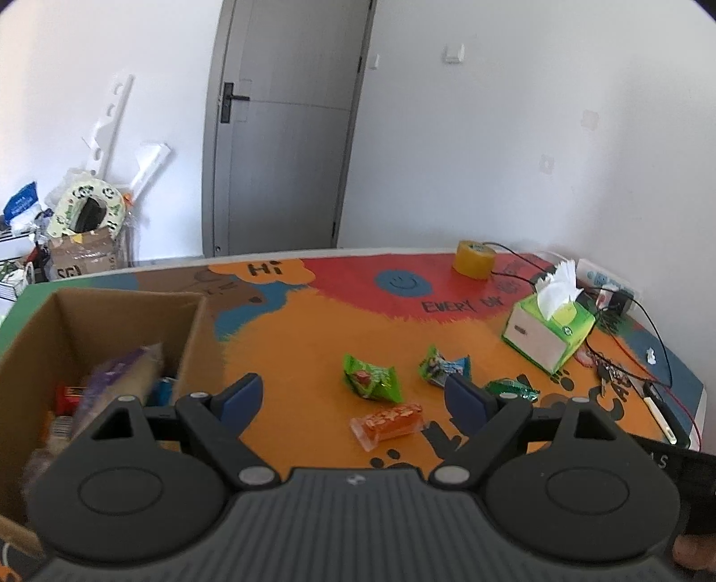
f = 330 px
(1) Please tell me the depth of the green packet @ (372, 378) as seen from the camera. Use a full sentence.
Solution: The distance between the camera and the green packet @ (372, 378) comes out to 30.1 centimeters.
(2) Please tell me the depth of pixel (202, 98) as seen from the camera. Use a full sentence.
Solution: The distance between the camera and pixel (202, 98) comes out to 137.2 centimeters.
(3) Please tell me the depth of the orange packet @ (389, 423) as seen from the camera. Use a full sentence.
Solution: The distance between the camera and the orange packet @ (389, 423) comes out to 26.1 centimeters.
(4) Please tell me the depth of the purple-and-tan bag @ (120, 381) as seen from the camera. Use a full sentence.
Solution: The distance between the camera and the purple-and-tan bag @ (120, 381) comes out to 18.4 centimeters.
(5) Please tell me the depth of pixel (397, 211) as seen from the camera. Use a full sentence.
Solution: The distance between the camera and pixel (397, 211) comes out to 151.5 centimeters.
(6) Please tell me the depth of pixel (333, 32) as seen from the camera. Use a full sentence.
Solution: The distance between the camera and pixel (333, 32) comes out to 144.3 centimeters.
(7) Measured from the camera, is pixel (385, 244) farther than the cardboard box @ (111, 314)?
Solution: yes
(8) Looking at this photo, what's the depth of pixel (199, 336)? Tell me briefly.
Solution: The z-distance from the camera to pixel (199, 336) is 20.2 centimeters.
